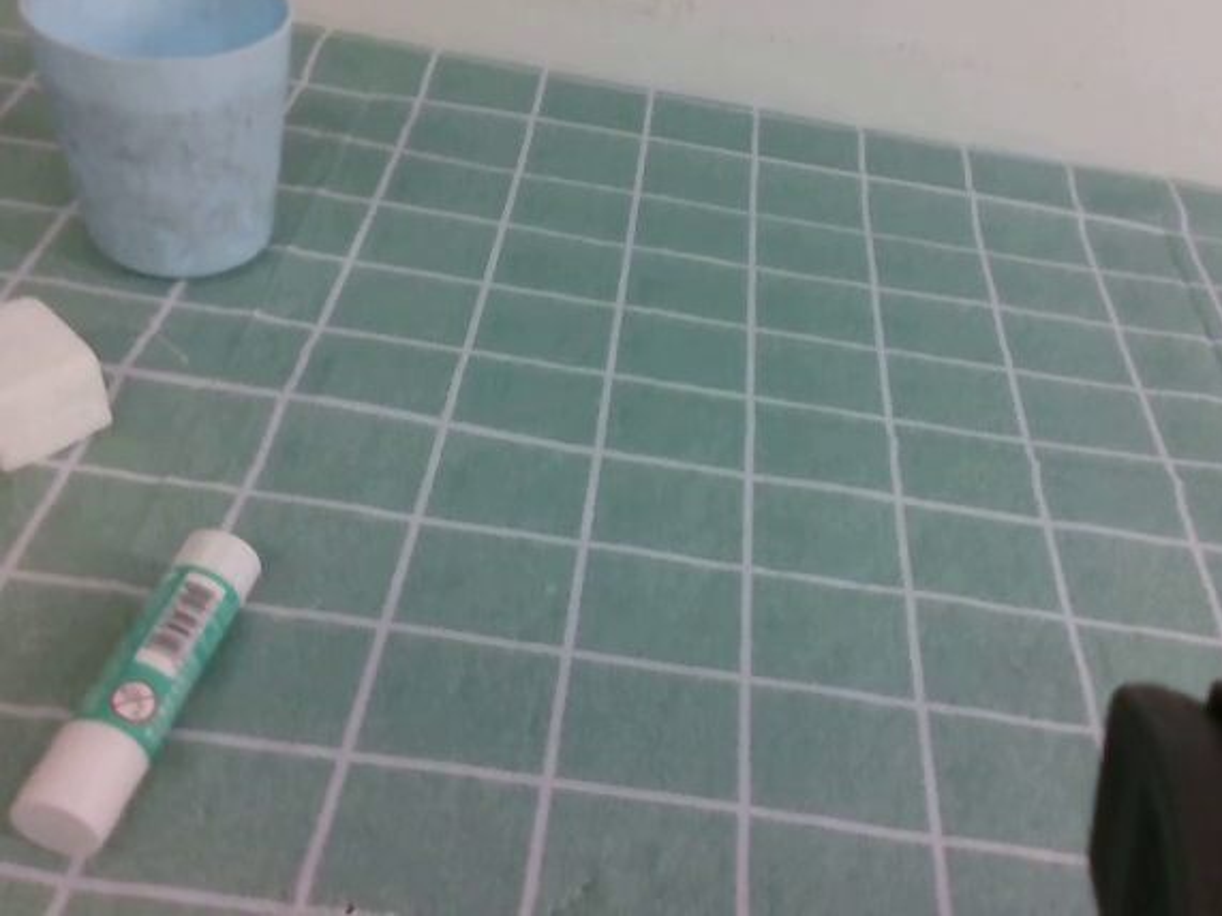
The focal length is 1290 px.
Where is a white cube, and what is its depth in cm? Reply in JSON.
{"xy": [46, 379], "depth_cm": 35.3}
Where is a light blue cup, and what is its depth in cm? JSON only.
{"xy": [170, 110], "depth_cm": 38.6}
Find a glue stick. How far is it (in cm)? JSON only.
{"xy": [135, 690], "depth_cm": 29.2}
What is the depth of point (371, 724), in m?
0.318
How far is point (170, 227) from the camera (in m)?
0.418
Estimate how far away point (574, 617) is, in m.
0.353
